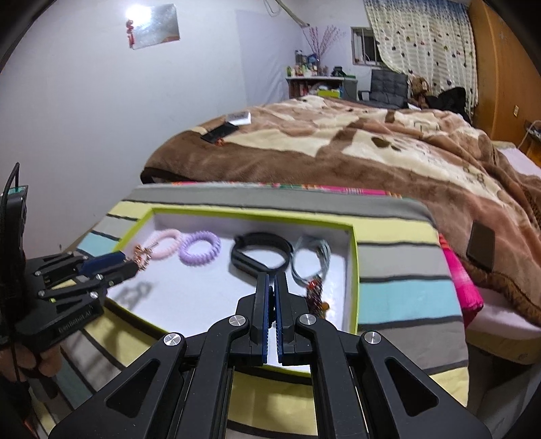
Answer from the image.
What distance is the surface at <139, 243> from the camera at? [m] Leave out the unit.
0.255

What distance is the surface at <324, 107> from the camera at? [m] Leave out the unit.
1.123

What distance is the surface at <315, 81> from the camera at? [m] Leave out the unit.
1.965

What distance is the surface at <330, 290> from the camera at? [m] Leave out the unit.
0.186

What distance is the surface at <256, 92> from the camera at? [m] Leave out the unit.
1.797

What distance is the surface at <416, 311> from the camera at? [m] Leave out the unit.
0.148

